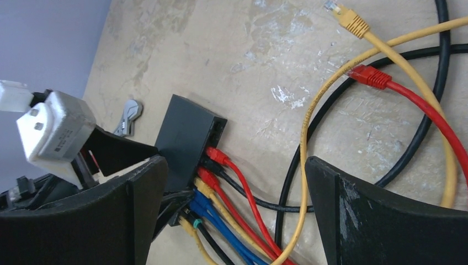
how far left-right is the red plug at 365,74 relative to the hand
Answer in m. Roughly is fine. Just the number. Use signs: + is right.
0.11
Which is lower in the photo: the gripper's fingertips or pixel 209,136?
the gripper's fingertips
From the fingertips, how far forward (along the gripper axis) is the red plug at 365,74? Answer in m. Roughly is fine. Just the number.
0.09
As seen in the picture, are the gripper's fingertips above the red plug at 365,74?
no
